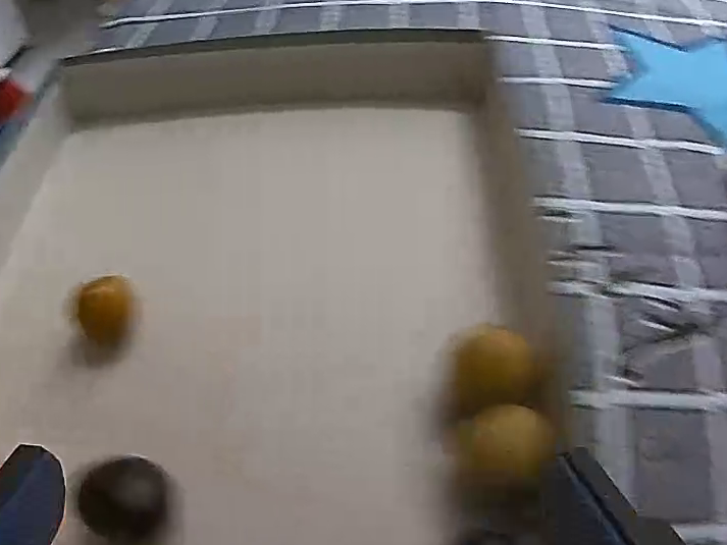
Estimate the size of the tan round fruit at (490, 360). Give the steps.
True size ≈ 2.2 cm
Edge pixels: (482, 325), (501, 403)
Apparent size = √((501 − 482)² + (403 − 325)²) = 80 px
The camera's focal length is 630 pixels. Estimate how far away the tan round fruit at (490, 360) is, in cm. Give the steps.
Depth = focal length × true size ÷ apparent size = 630 × 2.2 ÷ 80 = 17.3 cm
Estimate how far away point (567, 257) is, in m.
0.210
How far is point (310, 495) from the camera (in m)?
0.167
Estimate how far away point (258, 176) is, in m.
0.255
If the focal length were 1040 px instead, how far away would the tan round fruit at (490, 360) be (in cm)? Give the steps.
Depth = focal length × true size ÷ apparent size = 1040 × 2.2 ÷ 80 = 28.6 cm
